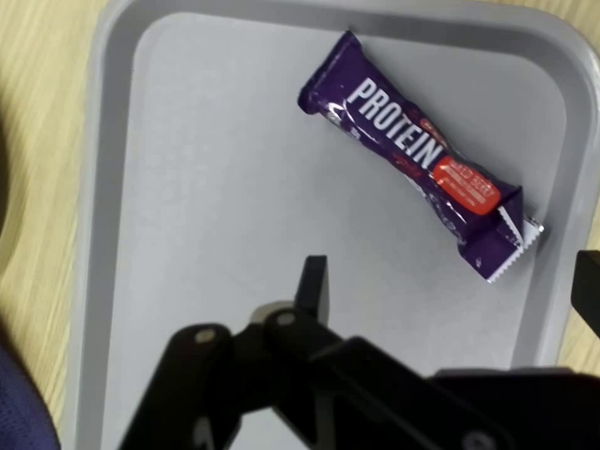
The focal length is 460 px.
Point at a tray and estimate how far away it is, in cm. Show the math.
Position in the image: (232, 188)
Edges: (79, 225), (590, 225)
Size in the image = 590 - 79 = 511 px
Physical size ≈ 31.0 cm
Depth = focal length * physical size / size in the image = 460 * 31.0 / 511 = 27.9 cm
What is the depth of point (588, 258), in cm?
14.7
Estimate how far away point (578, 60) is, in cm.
22.6
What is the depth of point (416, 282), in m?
0.272
